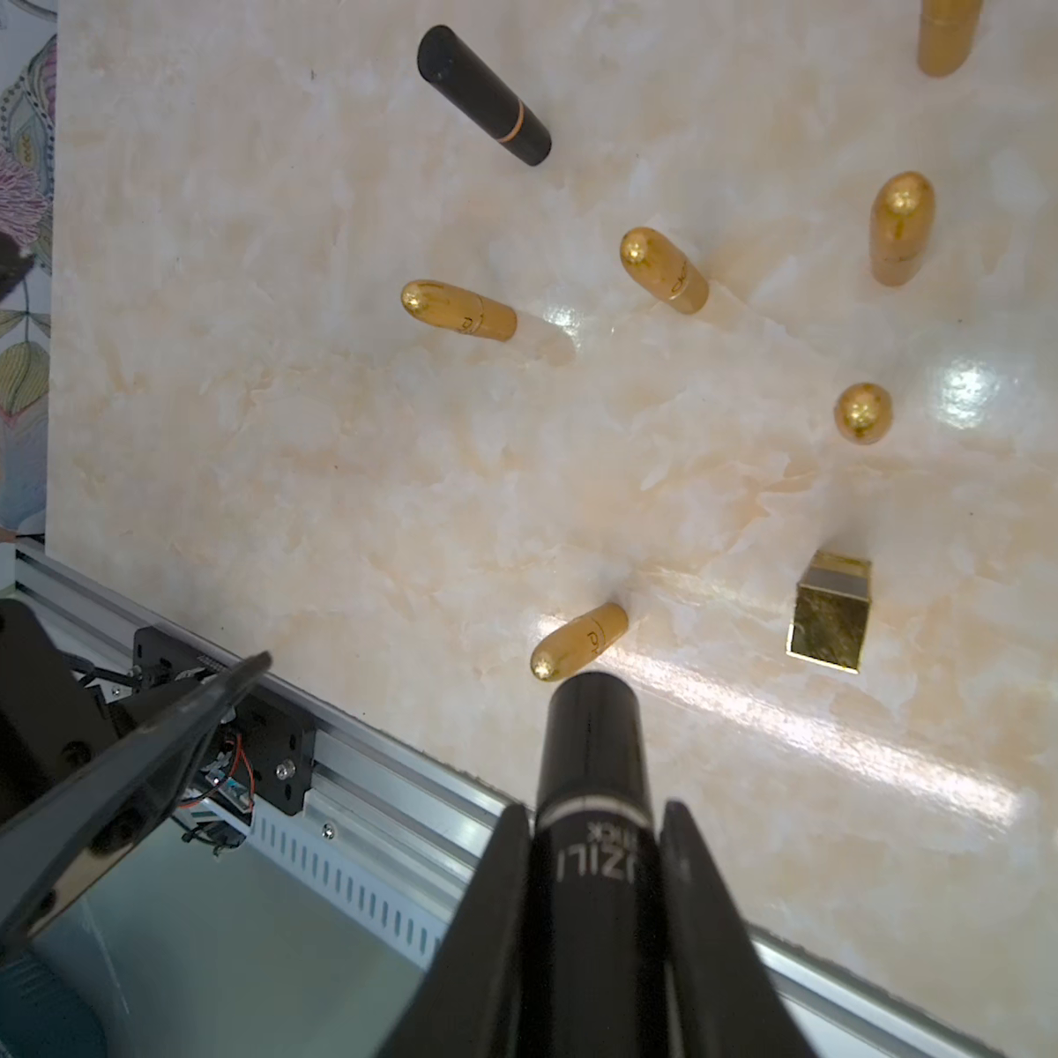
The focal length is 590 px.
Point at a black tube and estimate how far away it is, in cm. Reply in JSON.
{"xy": [592, 1008], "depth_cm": 6.1}
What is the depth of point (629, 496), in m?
0.290
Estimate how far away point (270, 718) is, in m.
0.398
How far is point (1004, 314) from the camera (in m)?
0.222
